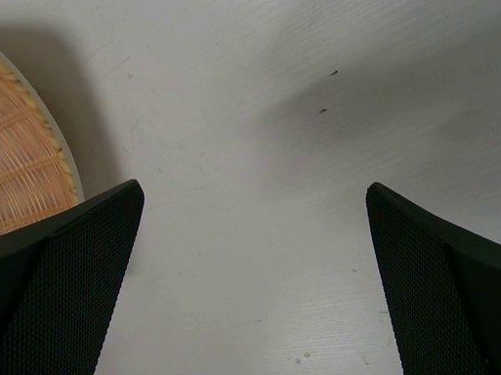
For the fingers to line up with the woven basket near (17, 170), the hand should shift 197 mm left.
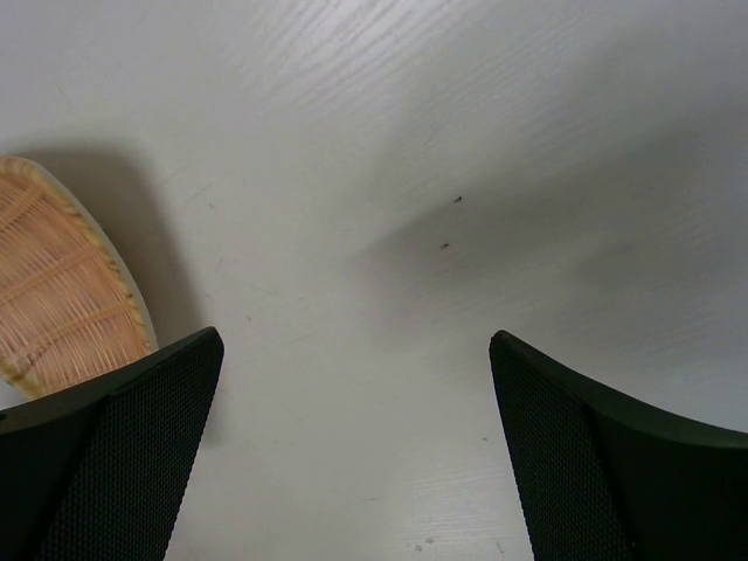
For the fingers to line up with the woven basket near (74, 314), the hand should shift 197 mm left.
